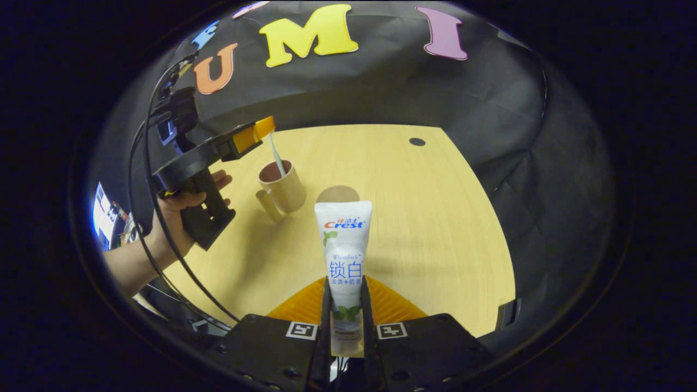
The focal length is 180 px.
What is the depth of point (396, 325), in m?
0.066
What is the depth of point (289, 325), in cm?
6.5
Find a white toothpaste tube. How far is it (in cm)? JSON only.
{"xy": [342, 216], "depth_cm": 13.8}
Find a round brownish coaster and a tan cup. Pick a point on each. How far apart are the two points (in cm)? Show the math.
Round brownish coaster: pixel (340, 194), depth ≈ 38.0 cm
Tan cup: pixel (281, 195), depth ≈ 31.3 cm
Offset in the image plane ≈ 10.7 cm
Depth offset = 38.0 − 31.3 = 6.7 cm
Total distance = √(offset in the image plane² + depth offset²) = √(10.7² + 6.7²) = 12.6 cm
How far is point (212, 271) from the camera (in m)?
0.258
